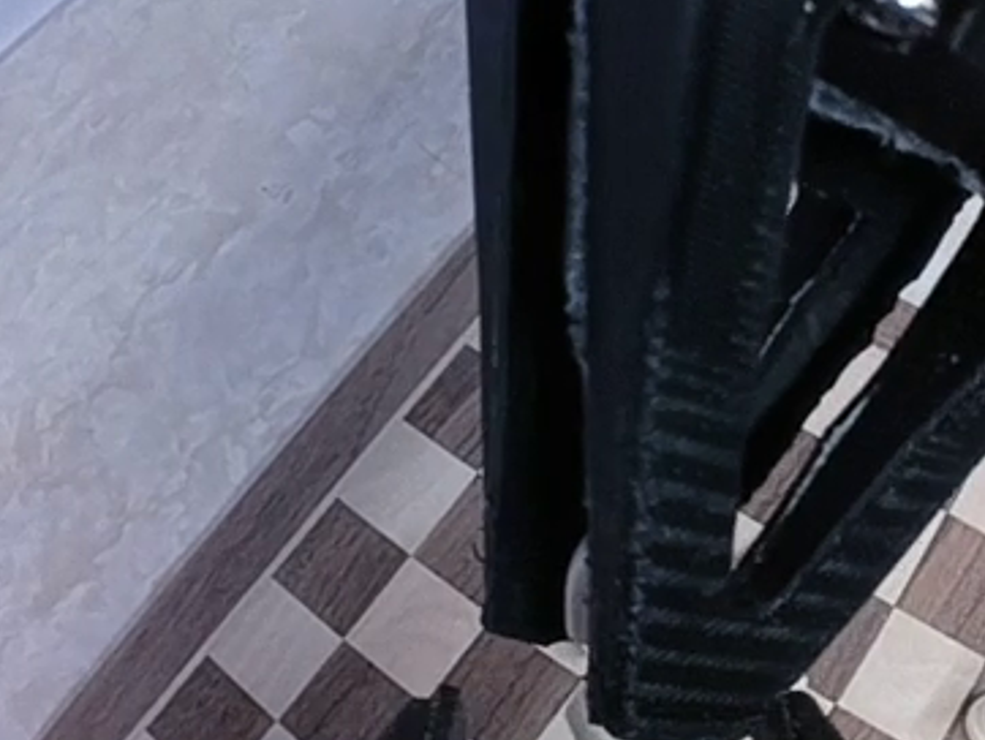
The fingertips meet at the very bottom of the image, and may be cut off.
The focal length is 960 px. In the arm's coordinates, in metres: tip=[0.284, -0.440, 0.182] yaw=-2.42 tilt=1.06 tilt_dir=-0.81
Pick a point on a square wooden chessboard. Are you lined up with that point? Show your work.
Square wooden chessboard: pixel (216, 735)
Where the gripper would land if it went straight down: (608, 735)
Gap right in the image: about -0.122 m
Gap up in the image: about 0.013 m
Image right, in the arm's axes = (cos(yaw), sin(yaw)) = (cos(-2.42), sin(-2.42)) = (-0.751, -0.661)
Image up, in the arm's axes = (-sin(yaw), cos(yaw)) = (0.661, -0.751)
Move = gap right * image right + gap up * image up = -0.122 * (-0.751, -0.661) + 0.013 * (0.661, -0.751) = (0.100, 0.071) m
Goal = tip + move = (0.284, -0.440) + (0.100, 0.071) = (0.384, -0.369) m
Length of the move = sqrt(0.100^2 + 0.071^2) = 0.123 m
Lined up (within 0.02 m)? 0.123 >= 0.02, so no
